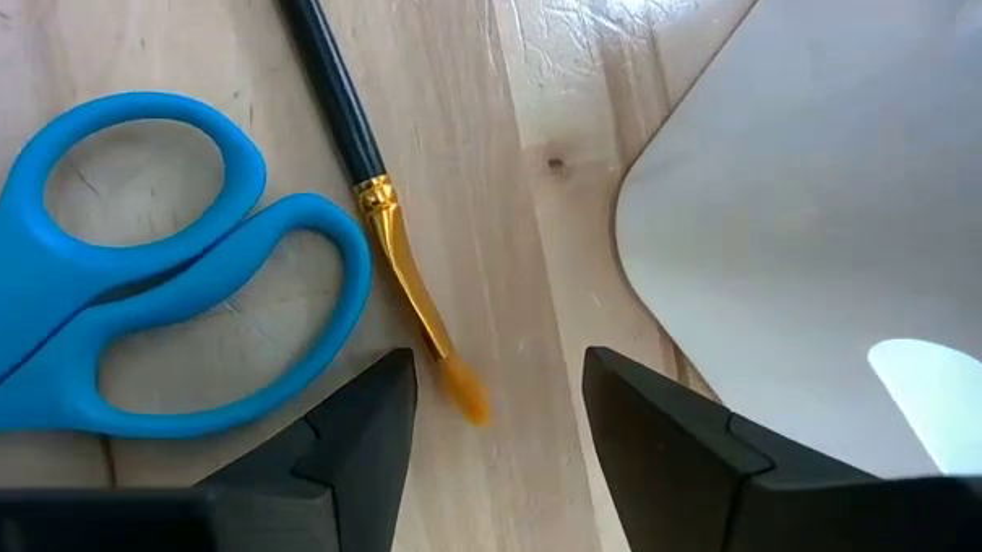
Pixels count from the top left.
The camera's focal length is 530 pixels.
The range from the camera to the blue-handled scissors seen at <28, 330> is 0.075 m.
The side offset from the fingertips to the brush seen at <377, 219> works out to 0.027 m to the left.
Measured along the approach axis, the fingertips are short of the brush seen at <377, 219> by 0.007 m.
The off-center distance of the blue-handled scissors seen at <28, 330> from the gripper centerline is 0.073 m to the left.
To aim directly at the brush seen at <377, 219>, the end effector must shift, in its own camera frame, up.
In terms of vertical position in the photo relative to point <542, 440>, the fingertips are further up.
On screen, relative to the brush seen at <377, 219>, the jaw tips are lower.
